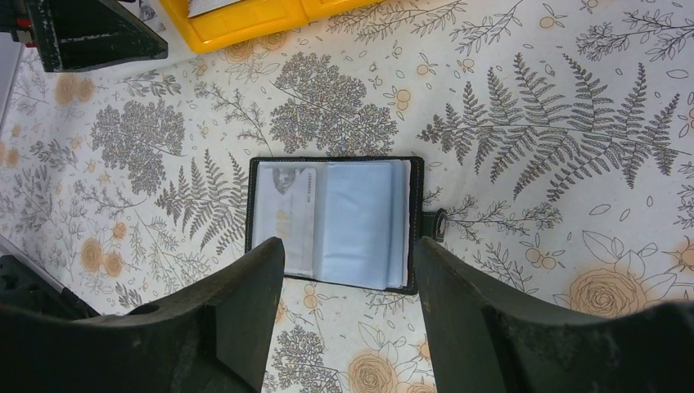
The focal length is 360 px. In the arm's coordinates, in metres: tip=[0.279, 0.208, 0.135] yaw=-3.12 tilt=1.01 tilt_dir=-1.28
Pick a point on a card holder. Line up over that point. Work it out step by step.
Card holder: pixel (412, 205)
Spot straight below the gripper: (418, 237)
Error right in the image ≈ -0.002 m
Error up in the image ≈ 0.023 m
Image right, in the arm's axes = (cos(yaw), sin(yaw)) = (cos(-3.12), sin(-3.12)) = (-1.000, -0.022)
Image up, in the arm's axes = (-sin(yaw), cos(yaw)) = (0.022, -1.000)
Move = error right * image right + error up * image up = -0.002 * (-1.000, -0.022) + 0.023 * (0.022, -1.000) = (0.003, -0.023) m
New position = tip + move = (0.279, 0.208) + (0.003, -0.023) = (0.282, 0.185) m
Distance to move = sqrt(0.003^2 + (-0.023)^2) = 0.023 m
Lined up to begin with (within 0.02 m)? 0.023 >= 0.02, so no
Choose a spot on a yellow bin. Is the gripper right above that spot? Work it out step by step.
Yellow bin: pixel (246, 20)
Spot straight below the gripper: (418, 237)
Error right in the image ≈ -0.126 m
Error up in the image ≈ 0.178 m
Image right, in the arm's axes = (cos(yaw), sin(yaw)) = (cos(-3.12), sin(-3.12)) = (-1.000, -0.022)
Image up, in the arm's axes = (-sin(yaw), cos(yaw)) = (0.022, -1.000)
Move = error right * image right + error up * image up = -0.126 * (-1.000, -0.022) + 0.178 * (0.022, -1.000) = (0.130, -0.175) m
New position = tip + move = (0.279, 0.208) + (0.130, -0.175) = (0.409, 0.033) m
Distance to move = sqrt(0.130^2 + (-0.175)^2) = 0.218 m
Lined up (within 0.02 m)? 0.218 >= 0.02, so no
